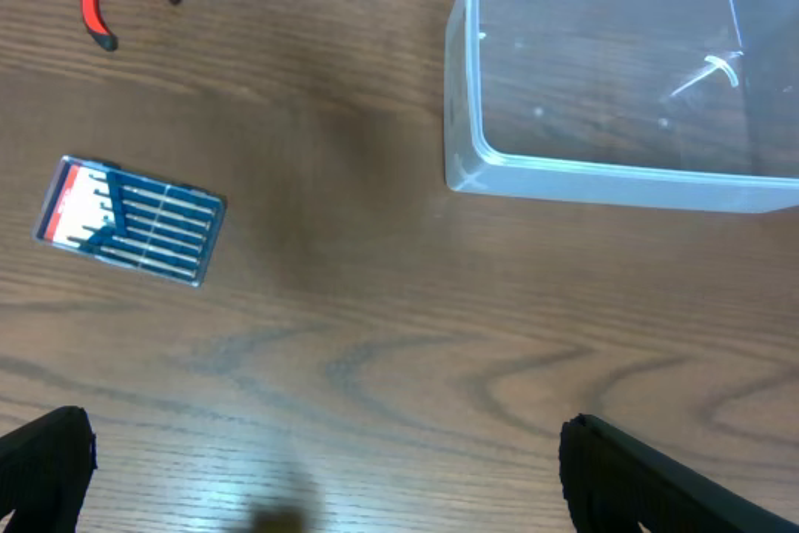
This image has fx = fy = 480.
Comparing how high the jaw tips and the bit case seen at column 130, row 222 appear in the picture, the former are lower.
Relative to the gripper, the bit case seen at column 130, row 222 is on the left.
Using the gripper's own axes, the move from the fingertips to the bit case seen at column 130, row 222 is 154 mm to the left, 61 mm down and 278 mm forward.
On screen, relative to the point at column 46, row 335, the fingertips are lower.
